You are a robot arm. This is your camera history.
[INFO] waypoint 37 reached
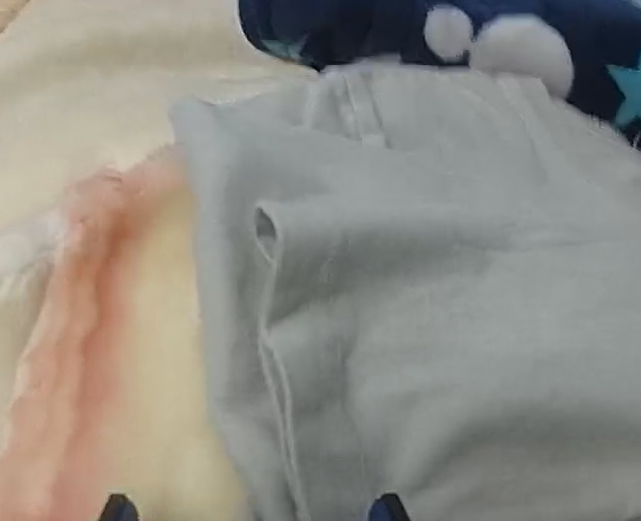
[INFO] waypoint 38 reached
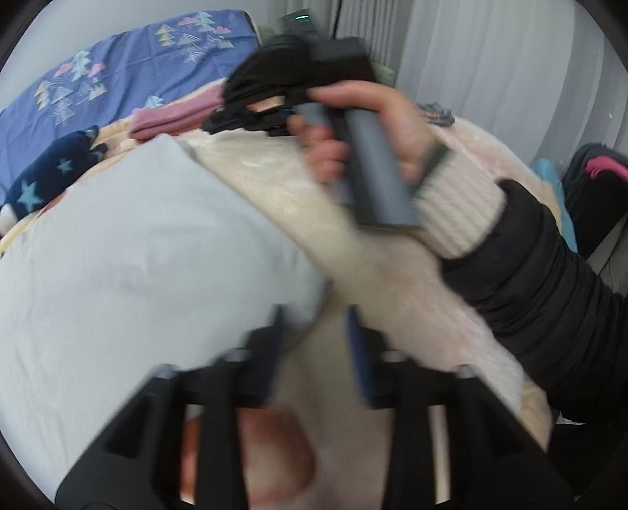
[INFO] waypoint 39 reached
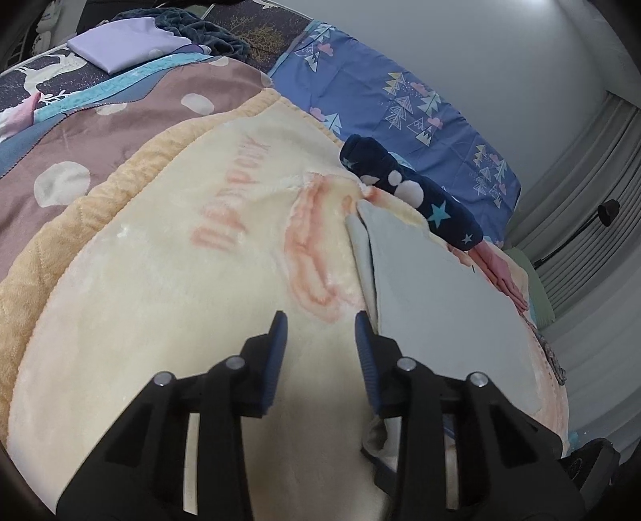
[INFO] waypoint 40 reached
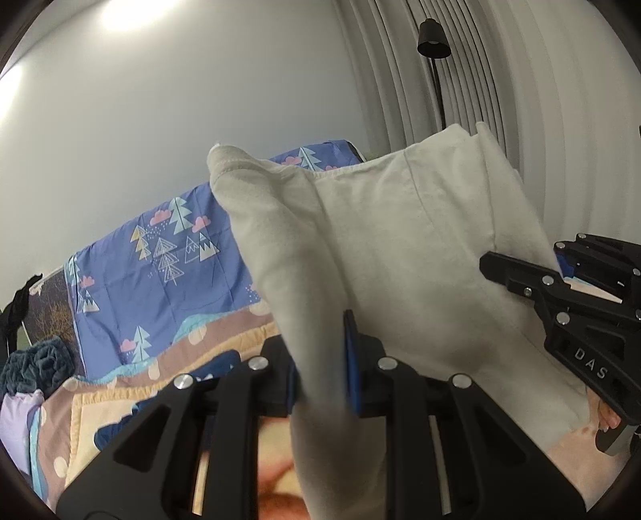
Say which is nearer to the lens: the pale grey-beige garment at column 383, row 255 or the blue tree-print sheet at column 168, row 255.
pale grey-beige garment
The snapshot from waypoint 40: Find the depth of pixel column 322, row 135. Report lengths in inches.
47.1
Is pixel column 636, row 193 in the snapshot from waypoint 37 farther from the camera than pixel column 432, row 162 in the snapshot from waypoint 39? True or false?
false
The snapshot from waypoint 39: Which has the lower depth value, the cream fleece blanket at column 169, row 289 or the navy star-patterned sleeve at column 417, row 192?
cream fleece blanket
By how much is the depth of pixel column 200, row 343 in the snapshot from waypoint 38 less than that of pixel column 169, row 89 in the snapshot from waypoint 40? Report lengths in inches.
26.6
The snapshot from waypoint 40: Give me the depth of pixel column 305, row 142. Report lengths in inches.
45.5
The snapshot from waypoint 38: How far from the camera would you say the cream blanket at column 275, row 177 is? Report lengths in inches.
8.1
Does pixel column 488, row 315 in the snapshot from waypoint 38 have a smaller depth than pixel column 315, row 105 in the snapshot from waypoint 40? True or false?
true
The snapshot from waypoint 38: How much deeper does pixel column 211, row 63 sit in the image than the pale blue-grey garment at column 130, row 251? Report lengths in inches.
23.2
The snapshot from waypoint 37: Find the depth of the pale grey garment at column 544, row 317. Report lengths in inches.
7.0
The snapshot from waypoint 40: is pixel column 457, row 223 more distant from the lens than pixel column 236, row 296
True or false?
false
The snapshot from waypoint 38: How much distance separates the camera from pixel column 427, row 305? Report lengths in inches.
5.6
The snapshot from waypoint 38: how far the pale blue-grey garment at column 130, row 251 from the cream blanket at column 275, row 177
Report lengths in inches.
5.4
